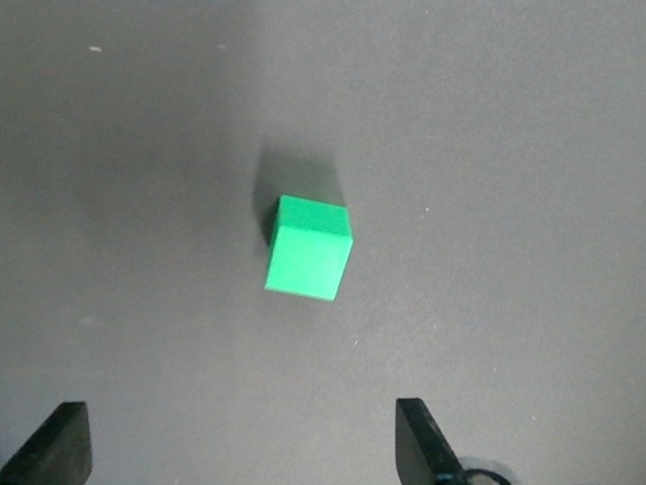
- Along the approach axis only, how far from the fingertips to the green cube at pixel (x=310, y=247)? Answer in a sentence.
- The green cube at pixel (x=310, y=247) lies ahead of the gripper tips, along the gripper axis, by 3.4 in.
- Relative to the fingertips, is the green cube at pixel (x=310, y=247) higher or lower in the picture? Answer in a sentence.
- In the picture, the green cube at pixel (x=310, y=247) appears higher than the fingertips.
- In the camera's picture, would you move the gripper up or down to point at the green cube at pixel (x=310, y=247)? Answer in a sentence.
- To be aimed dead at the green cube at pixel (x=310, y=247), I should move in my camera view up.
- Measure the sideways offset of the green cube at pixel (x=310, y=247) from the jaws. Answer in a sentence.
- I need to move sideways to line up with the green cube at pixel (x=310, y=247), and the move is 1.0 in right.
